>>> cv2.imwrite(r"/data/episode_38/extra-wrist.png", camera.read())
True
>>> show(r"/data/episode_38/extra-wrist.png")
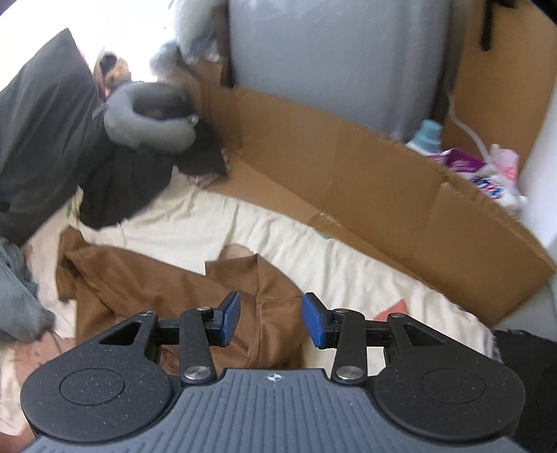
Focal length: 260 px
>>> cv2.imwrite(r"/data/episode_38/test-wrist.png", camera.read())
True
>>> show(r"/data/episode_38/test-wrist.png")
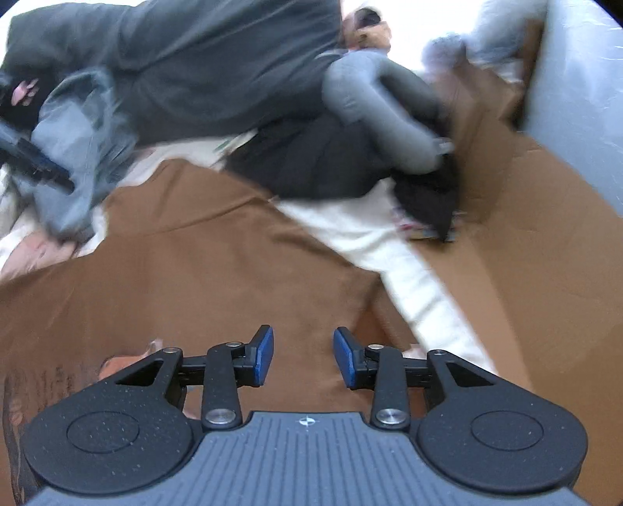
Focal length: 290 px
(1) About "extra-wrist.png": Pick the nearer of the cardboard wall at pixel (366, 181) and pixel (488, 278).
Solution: pixel (488, 278)
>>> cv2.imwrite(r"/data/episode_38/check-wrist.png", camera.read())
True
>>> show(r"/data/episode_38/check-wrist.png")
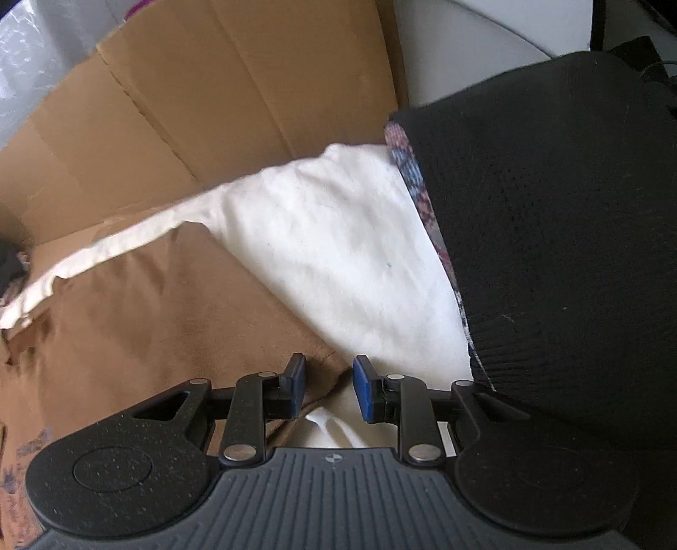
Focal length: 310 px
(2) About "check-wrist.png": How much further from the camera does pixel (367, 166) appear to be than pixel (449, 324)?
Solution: 4.7 cm
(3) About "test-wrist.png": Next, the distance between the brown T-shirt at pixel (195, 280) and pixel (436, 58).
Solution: 62.4 cm
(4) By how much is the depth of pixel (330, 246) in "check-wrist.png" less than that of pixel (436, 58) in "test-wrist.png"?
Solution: 26.3 cm
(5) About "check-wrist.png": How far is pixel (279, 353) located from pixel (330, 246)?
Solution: 7.5 cm
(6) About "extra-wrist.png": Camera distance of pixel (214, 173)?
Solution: 64.3 cm
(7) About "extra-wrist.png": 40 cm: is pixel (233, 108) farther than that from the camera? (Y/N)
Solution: Y
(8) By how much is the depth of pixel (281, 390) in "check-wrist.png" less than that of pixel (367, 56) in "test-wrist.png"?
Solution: 36.3 cm
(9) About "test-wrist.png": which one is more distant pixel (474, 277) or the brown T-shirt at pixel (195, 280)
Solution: pixel (474, 277)
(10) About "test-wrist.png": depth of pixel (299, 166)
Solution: 41.0 cm
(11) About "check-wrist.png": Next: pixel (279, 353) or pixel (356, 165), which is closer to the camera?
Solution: pixel (279, 353)
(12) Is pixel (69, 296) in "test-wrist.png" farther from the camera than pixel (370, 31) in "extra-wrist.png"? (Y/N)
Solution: N
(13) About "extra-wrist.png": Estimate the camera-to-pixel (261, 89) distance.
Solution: 52.3 cm
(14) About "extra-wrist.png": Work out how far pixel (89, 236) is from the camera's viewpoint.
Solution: 48.1 cm
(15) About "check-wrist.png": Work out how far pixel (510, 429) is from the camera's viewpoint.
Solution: 5.9 cm
